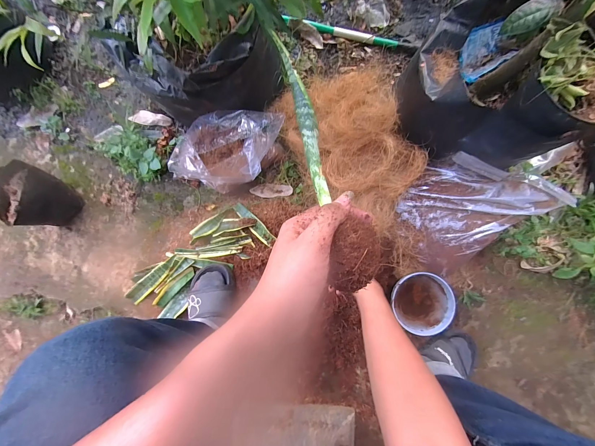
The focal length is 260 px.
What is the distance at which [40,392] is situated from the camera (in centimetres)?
20.3

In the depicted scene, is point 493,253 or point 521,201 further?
point 493,253

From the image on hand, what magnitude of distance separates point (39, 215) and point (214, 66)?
1.890 feet

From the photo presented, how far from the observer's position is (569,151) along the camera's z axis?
67.8 centimetres

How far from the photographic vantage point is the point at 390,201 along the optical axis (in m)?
0.569

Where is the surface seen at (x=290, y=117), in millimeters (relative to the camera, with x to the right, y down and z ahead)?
(-18, -286, 699)

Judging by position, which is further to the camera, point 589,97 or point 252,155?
point 252,155

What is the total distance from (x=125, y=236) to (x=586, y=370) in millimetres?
1255

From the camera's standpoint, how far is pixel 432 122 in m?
0.497

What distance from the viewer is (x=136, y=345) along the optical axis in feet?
0.859

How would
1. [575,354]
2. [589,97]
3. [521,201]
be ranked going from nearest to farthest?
[589,97] → [521,201] → [575,354]

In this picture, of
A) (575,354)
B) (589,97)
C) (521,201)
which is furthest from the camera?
(575,354)

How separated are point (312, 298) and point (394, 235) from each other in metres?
0.498

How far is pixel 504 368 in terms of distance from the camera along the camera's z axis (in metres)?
0.649

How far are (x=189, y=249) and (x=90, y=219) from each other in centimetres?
30.6

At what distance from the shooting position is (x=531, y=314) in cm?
66.5

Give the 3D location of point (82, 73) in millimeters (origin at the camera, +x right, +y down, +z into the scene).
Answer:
(-687, -479, 822)

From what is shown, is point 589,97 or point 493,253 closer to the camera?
point 589,97

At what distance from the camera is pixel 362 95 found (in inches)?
22.80

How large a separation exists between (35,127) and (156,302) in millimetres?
636

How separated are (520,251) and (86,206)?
119.7cm

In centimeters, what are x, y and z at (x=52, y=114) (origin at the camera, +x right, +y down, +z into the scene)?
(-74.4, -32.8, 77.9)

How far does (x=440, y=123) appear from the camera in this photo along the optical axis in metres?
0.486
